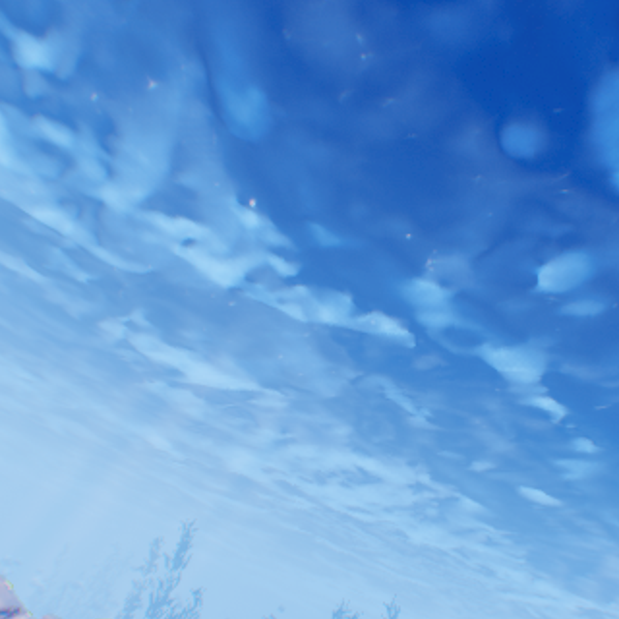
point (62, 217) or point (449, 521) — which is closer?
point (62, 217)

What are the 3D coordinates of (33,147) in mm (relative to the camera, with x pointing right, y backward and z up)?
(-6146, -16386, 3524)

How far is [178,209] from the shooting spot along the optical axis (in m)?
15.7

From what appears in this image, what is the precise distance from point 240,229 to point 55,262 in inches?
341

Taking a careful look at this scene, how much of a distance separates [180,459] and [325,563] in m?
17.6

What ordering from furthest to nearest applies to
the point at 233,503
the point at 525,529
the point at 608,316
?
the point at 233,503 → the point at 525,529 → the point at 608,316

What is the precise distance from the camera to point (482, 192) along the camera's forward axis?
10.9 meters

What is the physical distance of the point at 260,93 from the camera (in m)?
11.7

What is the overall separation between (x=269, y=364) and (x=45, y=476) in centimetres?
5463

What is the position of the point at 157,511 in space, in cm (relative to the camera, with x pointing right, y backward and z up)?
(-1355, -5755, -1881)

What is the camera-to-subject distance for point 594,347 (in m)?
12.6

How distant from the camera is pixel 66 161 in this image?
16217 millimetres

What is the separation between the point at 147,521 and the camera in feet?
217

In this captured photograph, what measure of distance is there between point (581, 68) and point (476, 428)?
38.6ft

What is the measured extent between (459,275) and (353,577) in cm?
4124

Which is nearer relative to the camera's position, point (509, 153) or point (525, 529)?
point (509, 153)

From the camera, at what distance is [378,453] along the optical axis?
23.0m

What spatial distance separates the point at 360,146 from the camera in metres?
11.4

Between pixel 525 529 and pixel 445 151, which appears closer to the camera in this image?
pixel 445 151

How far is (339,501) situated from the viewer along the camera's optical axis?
30.7 metres

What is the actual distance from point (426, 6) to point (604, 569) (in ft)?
75.8

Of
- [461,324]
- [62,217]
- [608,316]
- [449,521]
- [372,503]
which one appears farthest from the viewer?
[372,503]

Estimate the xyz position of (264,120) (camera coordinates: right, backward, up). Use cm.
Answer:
(-68, -1211, 327)
